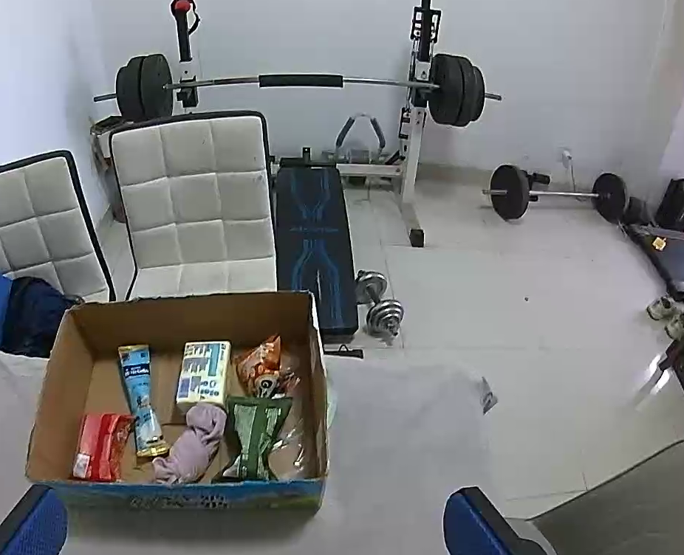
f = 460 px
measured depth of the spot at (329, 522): 0.475 metres
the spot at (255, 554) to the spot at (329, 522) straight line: 0.095 metres
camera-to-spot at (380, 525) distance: 0.478 metres
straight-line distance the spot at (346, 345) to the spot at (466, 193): 1.328 metres
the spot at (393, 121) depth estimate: 2.165 metres
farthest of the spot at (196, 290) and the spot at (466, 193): The spot at (466, 193)
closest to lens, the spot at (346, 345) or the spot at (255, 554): The spot at (255, 554)
